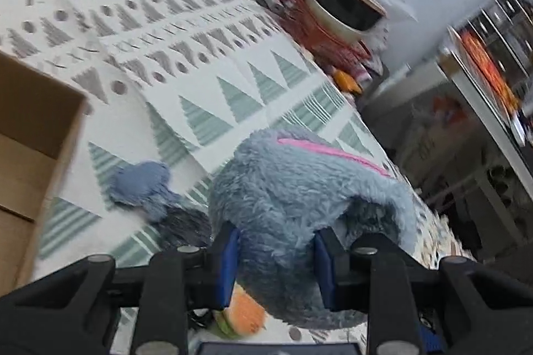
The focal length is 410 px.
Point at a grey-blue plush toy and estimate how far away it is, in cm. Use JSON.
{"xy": [298, 197], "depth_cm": 13.6}
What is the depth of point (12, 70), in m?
0.260
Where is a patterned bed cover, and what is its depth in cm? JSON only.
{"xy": [194, 31], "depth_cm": 57.3}
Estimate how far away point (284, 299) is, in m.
0.133
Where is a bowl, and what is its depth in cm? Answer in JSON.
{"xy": [346, 9], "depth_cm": 72.8}
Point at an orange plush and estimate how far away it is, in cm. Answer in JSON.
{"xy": [246, 312], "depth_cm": 32.7}
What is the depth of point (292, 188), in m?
0.138
